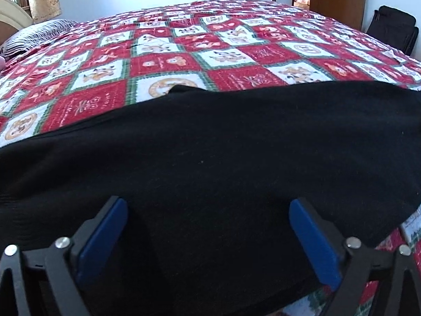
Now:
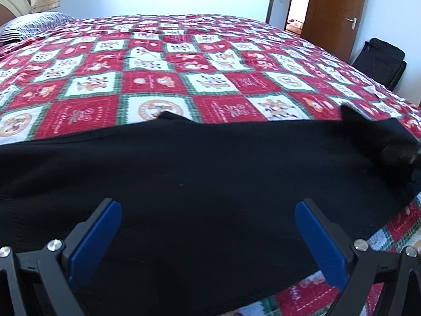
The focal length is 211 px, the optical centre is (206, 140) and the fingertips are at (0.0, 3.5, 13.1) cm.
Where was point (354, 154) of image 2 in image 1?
[390, 115]
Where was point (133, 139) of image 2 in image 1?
[141, 118]
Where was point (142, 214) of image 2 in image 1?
[156, 201]
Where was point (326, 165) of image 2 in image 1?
[362, 127]
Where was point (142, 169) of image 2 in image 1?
[155, 148]
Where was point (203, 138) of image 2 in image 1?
[220, 107]
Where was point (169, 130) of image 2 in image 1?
[181, 103]
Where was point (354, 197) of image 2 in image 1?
[396, 162]
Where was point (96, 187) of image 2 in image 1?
[103, 177]
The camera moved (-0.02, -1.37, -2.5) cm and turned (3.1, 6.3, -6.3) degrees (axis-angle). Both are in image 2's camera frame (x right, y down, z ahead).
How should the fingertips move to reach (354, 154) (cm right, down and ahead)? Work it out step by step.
Same point in image 1: (390, 115)
Lens distortion: too large to triangulate
Depth by eye ≈ 21.5 cm
Right of the camera ≈ 18.5 cm
Down from the camera ≈ 1.8 cm
From the fingertips = (right, down, depth) - fingertips = (18.5, 1.8, 21.5) - (0.0, 3.5, 13.1) = (18.5, -1.7, 8.4) cm
Between the fingers? no
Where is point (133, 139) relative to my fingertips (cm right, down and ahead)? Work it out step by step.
Same point in image 1: (141, 118)
Lens distortion: small
With the camera's turn undone = (141, 118) rotated by (-3.1, -6.3, 6.3) degrees = (117, 120)
Parallax in y = 120 - 139 = -19 px
Pixels from centre = 120 - 140 = -20 px
Depth = (focal length · move down - pixels from centre · move ahead) / parallax = (211 · (-1.37) - (-20) · (-2.5)) / (-19) = (-289.07 - 50) / (-19) = -339.07 / (-19) = 17.8 cm
Right of the camera ≈ -6.4 cm
Down from the camera ≈ 0.0 cm
From the fingertips = (right, down, depth) - fingertips = (-6.4, 0.0, 17.8) - (0.0, 3.5, 13.1) = (-6.4, -3.5, 4.7) cm
Between the fingers? no
